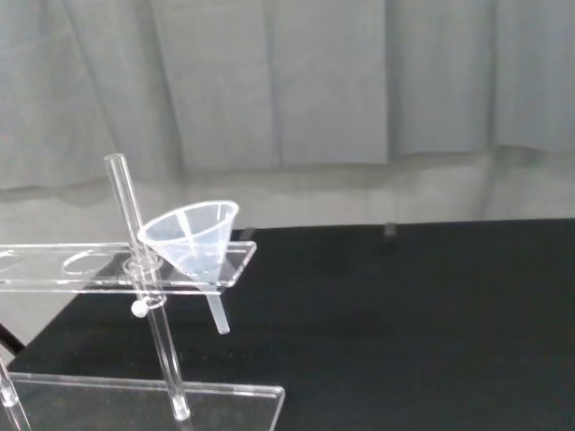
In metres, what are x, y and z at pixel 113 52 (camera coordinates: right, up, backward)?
(-0.365, 0.342, -1.212)

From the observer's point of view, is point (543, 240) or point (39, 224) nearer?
point (543, 240)

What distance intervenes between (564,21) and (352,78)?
39.5 cm

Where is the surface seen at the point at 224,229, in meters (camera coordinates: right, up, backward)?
(-0.052, -0.012, -0.477)

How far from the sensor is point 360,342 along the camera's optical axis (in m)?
0.665

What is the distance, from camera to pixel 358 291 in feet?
2.513

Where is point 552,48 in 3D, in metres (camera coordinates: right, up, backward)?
(0.491, 0.311, -1.066)

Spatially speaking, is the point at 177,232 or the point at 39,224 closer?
the point at 177,232

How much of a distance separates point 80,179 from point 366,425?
1.047m

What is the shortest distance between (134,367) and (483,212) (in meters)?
0.936

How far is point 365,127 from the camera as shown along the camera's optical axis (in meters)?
1.217

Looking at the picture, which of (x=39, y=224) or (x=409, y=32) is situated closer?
(x=409, y=32)

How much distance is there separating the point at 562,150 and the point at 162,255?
959 millimetres

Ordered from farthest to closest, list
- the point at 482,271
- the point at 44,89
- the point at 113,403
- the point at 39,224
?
1. the point at 39,224
2. the point at 44,89
3. the point at 482,271
4. the point at 113,403

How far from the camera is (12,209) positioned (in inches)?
58.91

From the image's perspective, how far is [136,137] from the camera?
130.1 cm

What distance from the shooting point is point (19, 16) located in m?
1.202

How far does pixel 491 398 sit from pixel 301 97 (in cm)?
78.7

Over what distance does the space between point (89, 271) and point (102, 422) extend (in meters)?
0.184

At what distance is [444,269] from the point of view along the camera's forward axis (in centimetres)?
79.0

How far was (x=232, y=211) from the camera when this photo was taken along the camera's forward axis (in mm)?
500

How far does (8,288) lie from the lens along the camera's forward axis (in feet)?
1.708

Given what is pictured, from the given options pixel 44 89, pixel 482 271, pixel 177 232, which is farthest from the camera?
pixel 44 89
